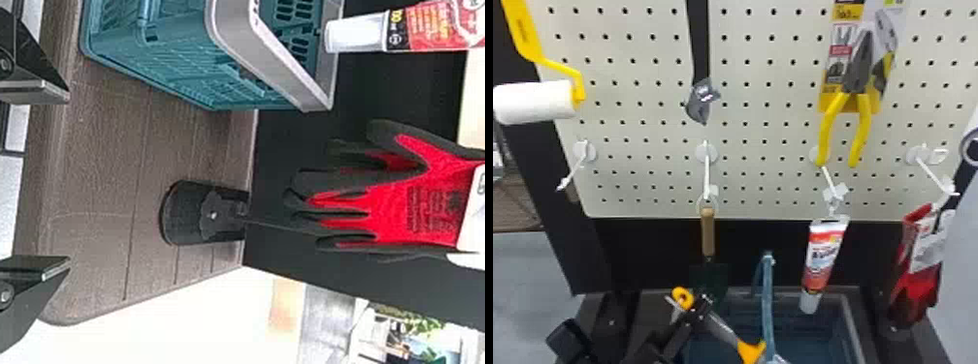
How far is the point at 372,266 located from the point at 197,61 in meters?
0.357

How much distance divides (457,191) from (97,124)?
28.8 cm

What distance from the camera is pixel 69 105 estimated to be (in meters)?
0.242

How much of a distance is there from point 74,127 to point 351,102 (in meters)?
0.359

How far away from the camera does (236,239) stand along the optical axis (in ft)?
1.660

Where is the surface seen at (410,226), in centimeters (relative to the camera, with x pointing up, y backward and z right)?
(-3.6, -29.3, 13.8)

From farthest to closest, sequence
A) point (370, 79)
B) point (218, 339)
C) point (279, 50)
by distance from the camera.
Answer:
point (218, 339), point (370, 79), point (279, 50)

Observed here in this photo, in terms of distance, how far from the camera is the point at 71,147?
0.247 meters

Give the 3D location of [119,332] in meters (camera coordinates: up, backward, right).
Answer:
(-0.488, -1.073, -0.403)

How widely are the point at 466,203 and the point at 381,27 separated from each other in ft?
0.549

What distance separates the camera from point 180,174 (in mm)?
375

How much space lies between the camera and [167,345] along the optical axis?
1298 millimetres

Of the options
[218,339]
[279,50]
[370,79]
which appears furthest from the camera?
[218,339]

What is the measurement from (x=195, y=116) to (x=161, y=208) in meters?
0.116

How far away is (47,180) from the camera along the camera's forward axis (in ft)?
0.756

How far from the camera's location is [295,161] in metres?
0.507

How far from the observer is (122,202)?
0.987 feet

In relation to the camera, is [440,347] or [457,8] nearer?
[457,8]

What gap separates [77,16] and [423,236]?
0.318 metres

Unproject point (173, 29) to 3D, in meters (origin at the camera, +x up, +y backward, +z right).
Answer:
(0.085, -0.185, -0.039)

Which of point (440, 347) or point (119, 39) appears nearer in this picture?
point (119, 39)

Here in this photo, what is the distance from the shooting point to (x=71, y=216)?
25.4 cm

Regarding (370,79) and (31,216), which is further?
(370,79)
